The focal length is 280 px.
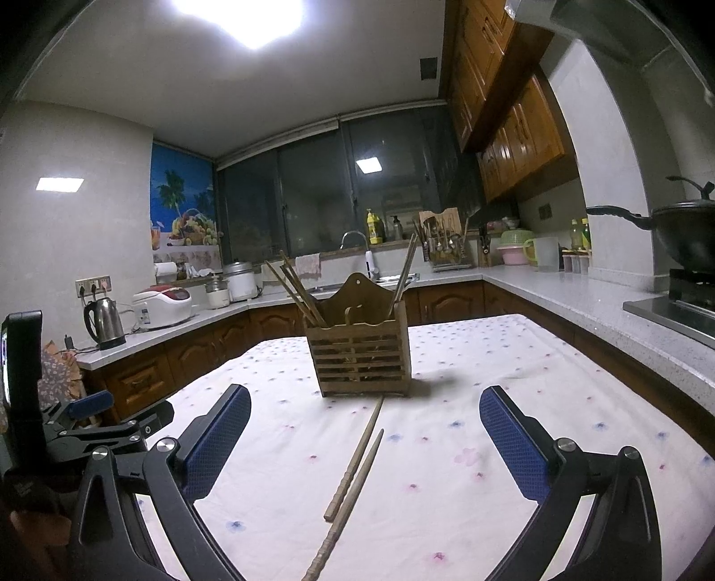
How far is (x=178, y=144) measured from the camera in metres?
1.725

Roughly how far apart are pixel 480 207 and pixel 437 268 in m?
0.679

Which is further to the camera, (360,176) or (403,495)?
(360,176)

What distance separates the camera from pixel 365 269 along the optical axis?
6.638 ft

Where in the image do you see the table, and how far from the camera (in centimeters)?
(559, 358), 36.8 centimeters

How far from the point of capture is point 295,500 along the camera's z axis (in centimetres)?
20.6

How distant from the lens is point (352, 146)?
2069 millimetres

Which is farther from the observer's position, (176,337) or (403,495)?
(176,337)

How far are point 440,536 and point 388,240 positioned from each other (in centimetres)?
199.7

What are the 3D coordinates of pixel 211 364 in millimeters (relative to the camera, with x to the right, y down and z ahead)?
(-807, 307, 1283)

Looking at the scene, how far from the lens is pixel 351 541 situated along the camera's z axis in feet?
0.509

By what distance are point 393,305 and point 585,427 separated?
301 millimetres

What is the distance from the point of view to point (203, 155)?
82.94 inches

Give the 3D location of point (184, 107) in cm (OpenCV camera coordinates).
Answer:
(-130.3, -145.4, 128.3)

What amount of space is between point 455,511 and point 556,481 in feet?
0.574

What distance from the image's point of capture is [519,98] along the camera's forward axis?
813 millimetres

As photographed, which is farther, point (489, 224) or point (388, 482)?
point (489, 224)

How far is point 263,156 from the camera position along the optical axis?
2.233m
